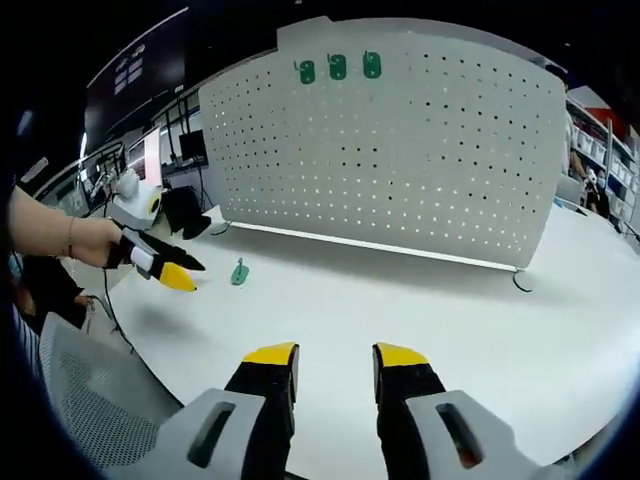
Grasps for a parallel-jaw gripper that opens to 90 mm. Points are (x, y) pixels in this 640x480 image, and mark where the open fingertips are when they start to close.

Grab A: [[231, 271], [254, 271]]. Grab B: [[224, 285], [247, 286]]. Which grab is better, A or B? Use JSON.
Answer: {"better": "A", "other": "slips"}

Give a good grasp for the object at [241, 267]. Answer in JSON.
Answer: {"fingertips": [[231, 272], [253, 272]]}

